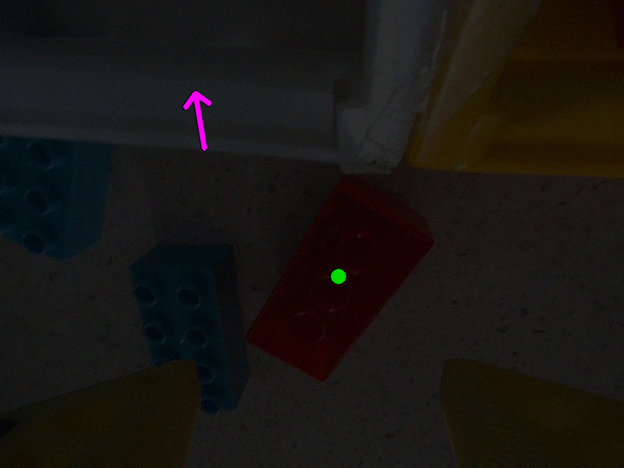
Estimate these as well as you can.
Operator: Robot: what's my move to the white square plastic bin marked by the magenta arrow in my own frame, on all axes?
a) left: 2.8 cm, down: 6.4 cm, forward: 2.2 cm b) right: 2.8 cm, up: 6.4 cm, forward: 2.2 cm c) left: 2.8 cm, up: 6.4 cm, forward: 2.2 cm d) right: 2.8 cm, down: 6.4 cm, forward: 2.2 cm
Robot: c
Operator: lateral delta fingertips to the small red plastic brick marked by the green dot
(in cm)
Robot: Right: 0.6 cm
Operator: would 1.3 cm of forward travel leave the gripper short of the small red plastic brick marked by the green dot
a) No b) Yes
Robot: b
